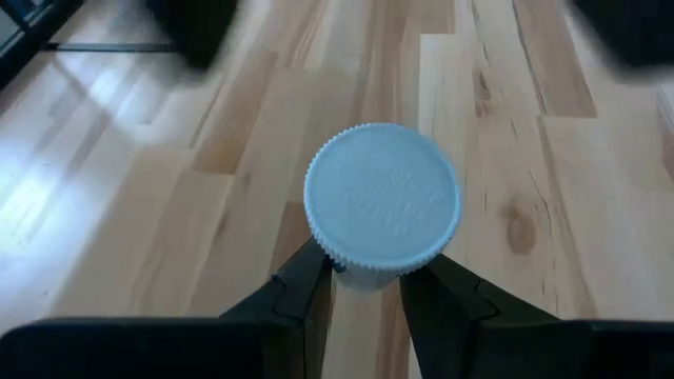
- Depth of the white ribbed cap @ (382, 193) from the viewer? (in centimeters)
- 6.7 centimeters.
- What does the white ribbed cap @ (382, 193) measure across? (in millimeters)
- 31 millimeters.
